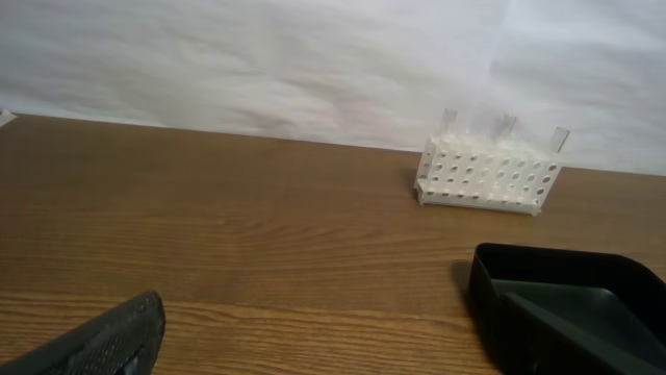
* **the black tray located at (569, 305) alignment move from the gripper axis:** Right: 243 millimeters and down: 184 millimeters.
